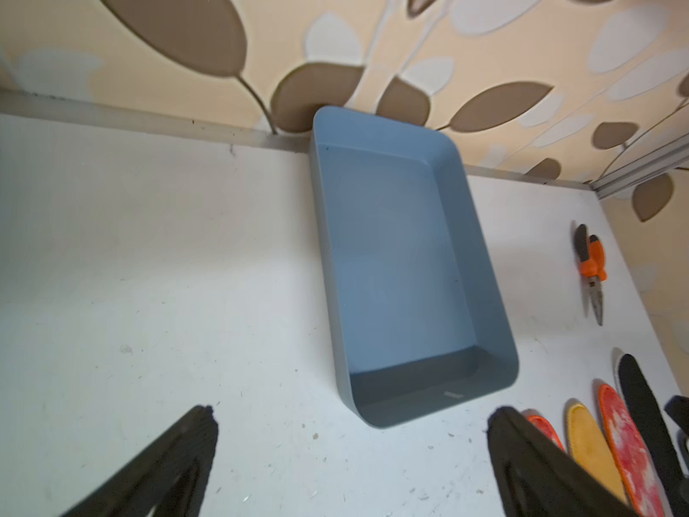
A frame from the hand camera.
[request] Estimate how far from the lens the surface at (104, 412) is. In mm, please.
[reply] Depth: 182 millimetres.
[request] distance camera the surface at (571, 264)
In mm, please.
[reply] Depth: 441 millimetres.
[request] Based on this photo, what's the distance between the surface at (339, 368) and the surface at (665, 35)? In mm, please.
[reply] Just about 461 millimetres.
